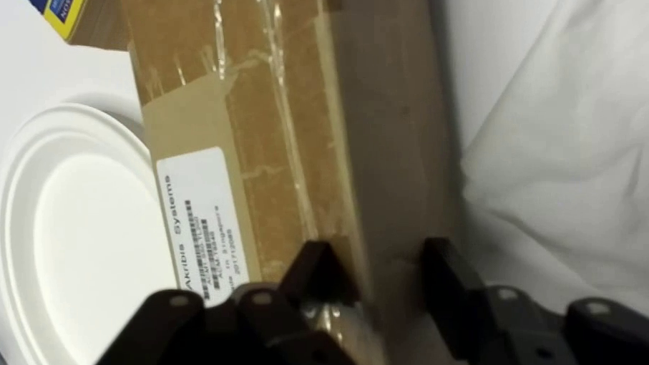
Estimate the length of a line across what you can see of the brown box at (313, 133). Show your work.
Physical size ~ 11.2 cm
Opposite edges: (154, 159), (445, 112)
Size in the image = sqrt((445 - 154)**2 + (159 - 112)**2) = 295 px
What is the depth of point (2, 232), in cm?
38.0
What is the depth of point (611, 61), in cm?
15.9
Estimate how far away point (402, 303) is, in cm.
15.7
